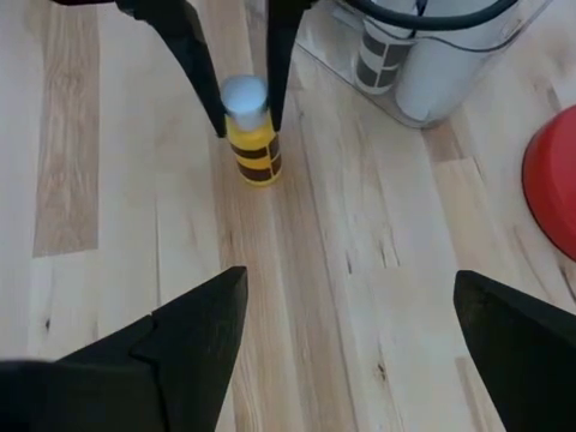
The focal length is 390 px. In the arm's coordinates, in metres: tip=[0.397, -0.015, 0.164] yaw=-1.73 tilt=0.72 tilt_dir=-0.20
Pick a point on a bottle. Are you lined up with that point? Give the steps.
Bottle: pixel (253, 151)
Going straight down, the gripper lands at: (322, 331)
Gap right in the picture: about -0.047 m
Gap up in the picture: about 0.104 m
Picture right, in the arm's axes = (cos(yaw), sin(yaw)) = (cos(-1.73), sin(-1.73)) = (-0.159, -0.987)
Picture up, in the arm's axes = (-sin(yaw), cos(yaw)) = (0.987, -0.159)
Move = gap right * picture right + gap up * picture up = -0.047 * (-0.159, -0.987) + 0.104 * (0.987, -0.159) = (0.110, 0.030) m
Target = tip + move = (0.397, -0.015) + (0.110, 0.030) = (0.507, 0.015) m
Length of the move = sqrt(0.110^2 + 0.030^2) = 0.114 m
Lined up (within 0.02 m)? 0.114 >= 0.02, so no
